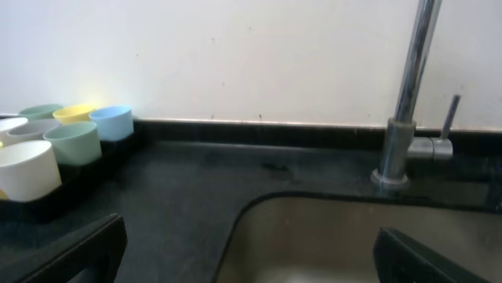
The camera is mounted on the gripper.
Measured left/right from the fingertips, the chrome faucet located at [408, 94] sits 213 mm to the right.
The remaining forward travel before the fingers are even with the chrome faucet located at [408, 94] is 276 mm.
